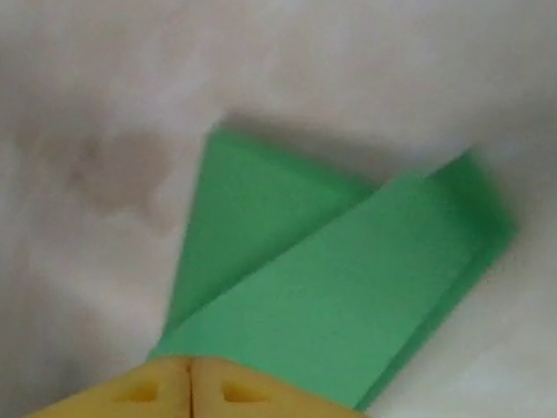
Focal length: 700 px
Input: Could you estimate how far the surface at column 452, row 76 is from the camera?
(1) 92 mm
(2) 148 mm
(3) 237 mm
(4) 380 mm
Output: 2
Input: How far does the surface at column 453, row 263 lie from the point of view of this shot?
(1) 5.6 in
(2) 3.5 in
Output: 1
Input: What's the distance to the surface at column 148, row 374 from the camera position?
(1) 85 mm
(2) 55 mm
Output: 1
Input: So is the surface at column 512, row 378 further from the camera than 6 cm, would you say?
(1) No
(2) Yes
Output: 2
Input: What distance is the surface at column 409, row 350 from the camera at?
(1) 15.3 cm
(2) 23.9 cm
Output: 1
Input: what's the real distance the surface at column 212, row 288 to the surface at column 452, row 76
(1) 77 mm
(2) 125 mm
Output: 1
